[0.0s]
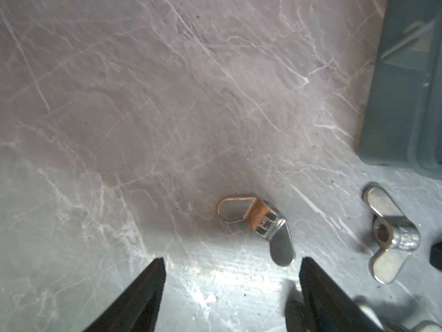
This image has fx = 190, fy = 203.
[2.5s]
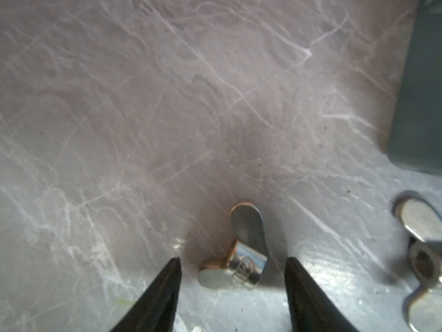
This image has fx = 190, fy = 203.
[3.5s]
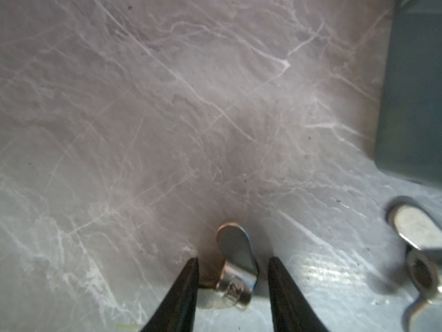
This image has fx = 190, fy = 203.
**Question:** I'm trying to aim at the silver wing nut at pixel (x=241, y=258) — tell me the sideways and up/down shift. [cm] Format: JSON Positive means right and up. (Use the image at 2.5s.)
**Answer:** {"right_cm": 0.5, "up_cm": 0.6}

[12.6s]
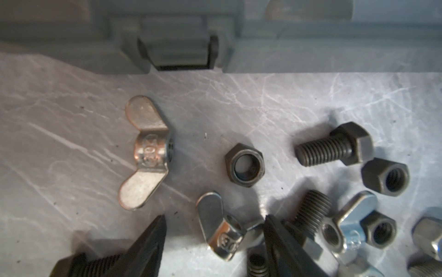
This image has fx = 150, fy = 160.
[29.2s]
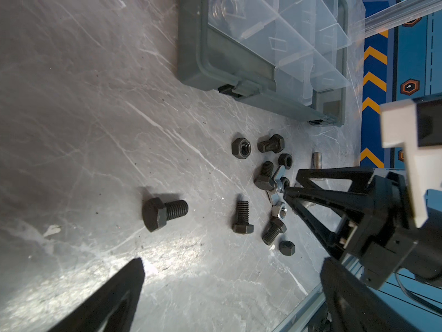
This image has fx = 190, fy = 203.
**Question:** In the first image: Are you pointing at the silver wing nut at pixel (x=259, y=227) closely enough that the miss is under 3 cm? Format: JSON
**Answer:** {"estimate": true}

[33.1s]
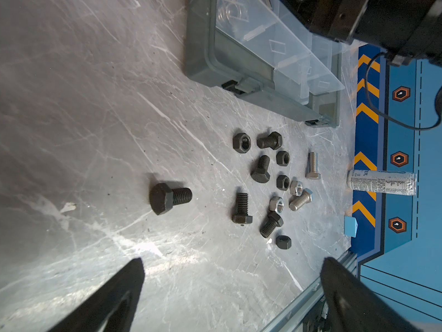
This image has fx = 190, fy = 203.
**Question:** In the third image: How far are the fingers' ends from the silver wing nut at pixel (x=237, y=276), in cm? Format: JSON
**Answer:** {"estimate_cm": 0.6}

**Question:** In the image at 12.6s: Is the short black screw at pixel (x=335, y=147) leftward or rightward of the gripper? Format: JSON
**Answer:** {"estimate": "right"}

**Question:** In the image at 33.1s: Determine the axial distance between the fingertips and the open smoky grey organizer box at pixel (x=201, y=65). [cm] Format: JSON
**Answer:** {"estimate_cm": 10.6}

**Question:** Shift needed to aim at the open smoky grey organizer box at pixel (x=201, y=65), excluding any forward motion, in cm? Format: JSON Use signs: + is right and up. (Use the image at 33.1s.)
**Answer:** {"right_cm": -2.3, "up_cm": 8.6}

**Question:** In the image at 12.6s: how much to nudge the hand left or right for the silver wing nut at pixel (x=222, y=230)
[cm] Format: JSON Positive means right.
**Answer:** {"right_cm": 0.5}

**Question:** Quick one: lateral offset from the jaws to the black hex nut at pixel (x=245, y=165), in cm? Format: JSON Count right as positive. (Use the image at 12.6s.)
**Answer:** {"right_cm": 2.0}

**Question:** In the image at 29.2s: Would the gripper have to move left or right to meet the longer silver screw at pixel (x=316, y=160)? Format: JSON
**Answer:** {"estimate": "right"}

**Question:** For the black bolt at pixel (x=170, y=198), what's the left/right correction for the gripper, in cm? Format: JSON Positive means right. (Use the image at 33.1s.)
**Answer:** {"right_cm": -4.9}

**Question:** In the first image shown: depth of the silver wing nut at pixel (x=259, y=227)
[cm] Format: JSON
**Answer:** {"estimate_cm": 11.2}

